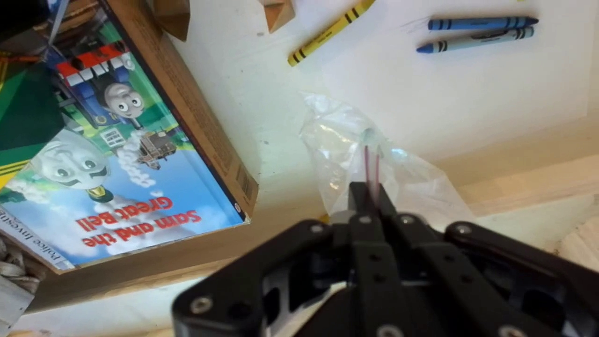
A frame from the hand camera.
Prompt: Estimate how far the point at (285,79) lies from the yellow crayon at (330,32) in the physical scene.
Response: About 0.057m apart.

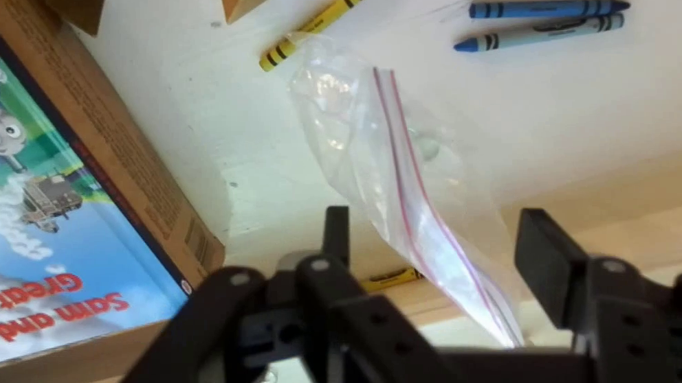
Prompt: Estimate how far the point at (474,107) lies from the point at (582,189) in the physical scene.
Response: About 0.107m apart.

